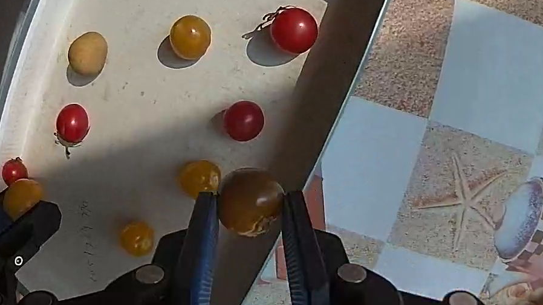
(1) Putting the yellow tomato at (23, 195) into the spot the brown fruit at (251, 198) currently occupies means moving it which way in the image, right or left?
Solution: right
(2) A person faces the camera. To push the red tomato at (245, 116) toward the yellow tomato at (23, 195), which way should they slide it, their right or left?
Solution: right
